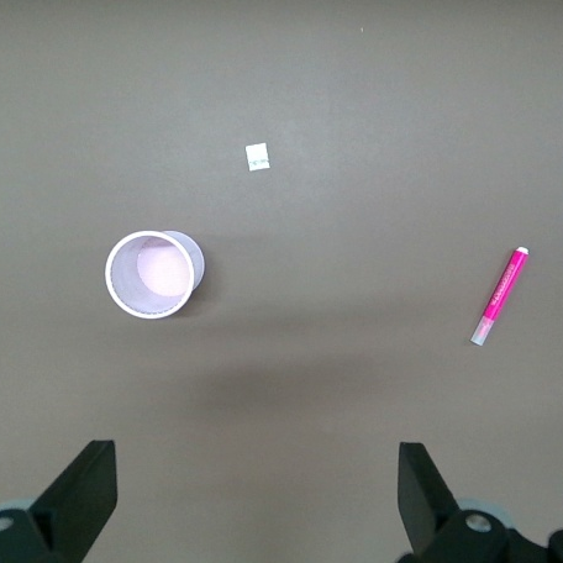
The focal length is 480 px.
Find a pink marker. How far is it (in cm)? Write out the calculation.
Location: (520, 257)
Edges: (476, 344), (523, 249)
Apparent span = sqrt((523 - 476)**2 + (344 - 249)**2) = 106 px
Actual span ~ 13.1 cm
Distance from the camera = focal length * actual span / apparent span = 480 * 13.1 / 106 = 59.3 cm
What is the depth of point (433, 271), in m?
0.593
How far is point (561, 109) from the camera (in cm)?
57.4
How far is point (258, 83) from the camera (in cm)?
55.8
